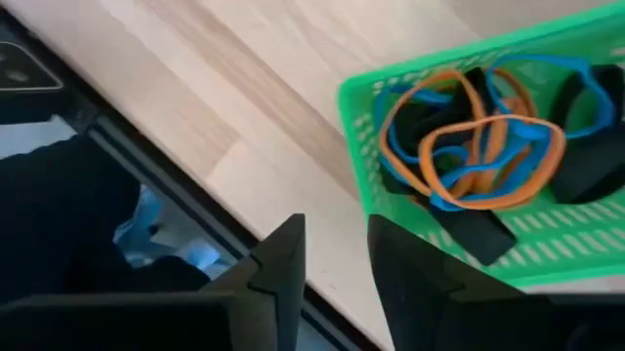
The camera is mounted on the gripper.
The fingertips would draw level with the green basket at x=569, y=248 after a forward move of 3.8 centimetres.
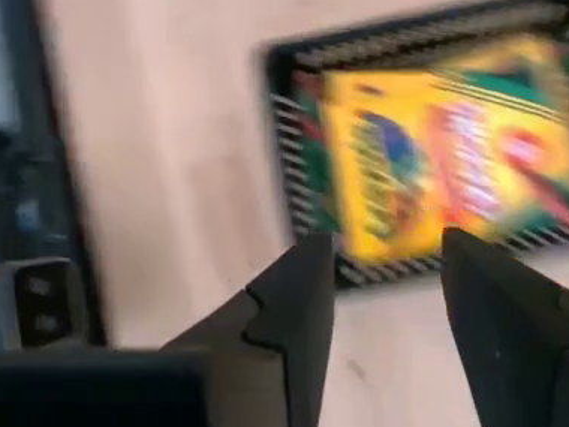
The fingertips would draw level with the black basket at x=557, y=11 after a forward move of 13.0 centimetres.
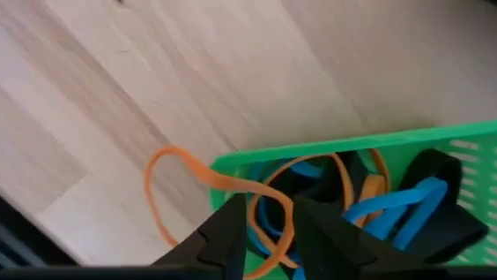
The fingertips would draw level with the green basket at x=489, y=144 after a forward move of 4.5 centimetres.
